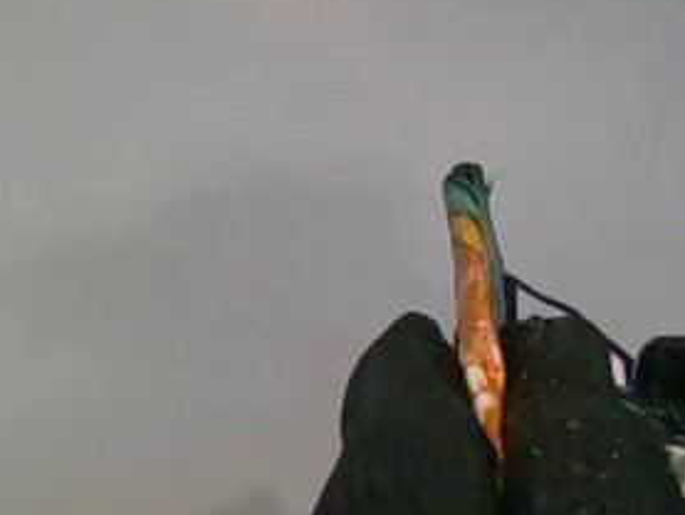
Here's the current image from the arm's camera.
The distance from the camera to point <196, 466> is 16.2 cm.
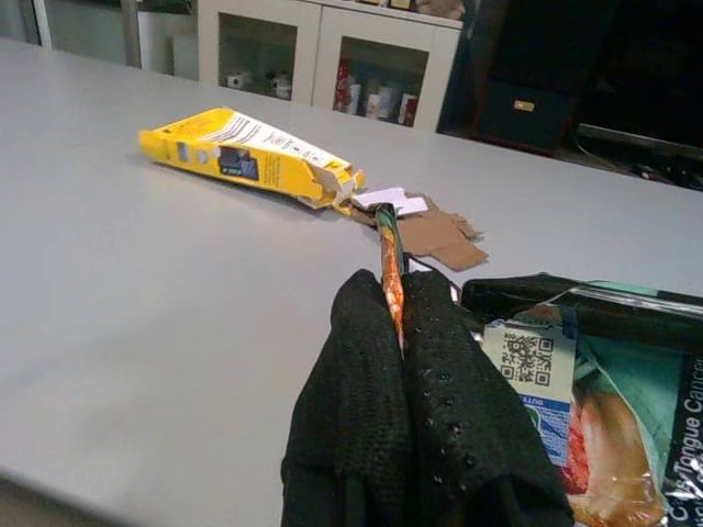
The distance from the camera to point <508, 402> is 6.4 cm.
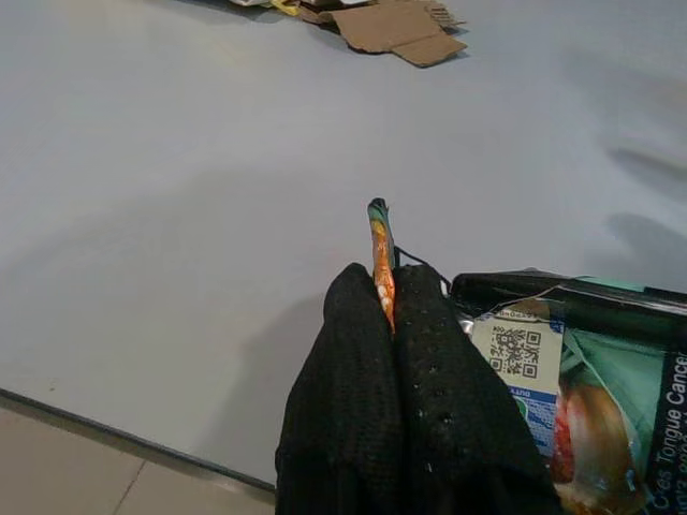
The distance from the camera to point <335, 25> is 29.3 cm.
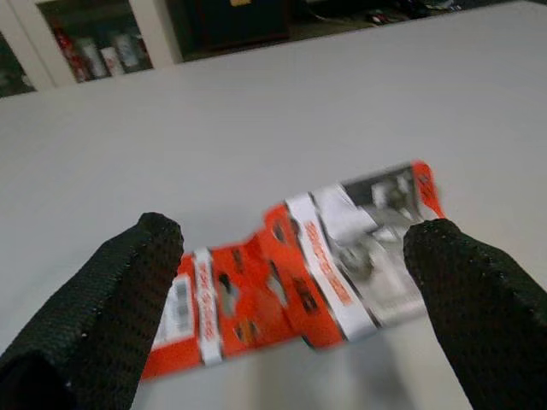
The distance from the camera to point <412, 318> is 12.4 cm.
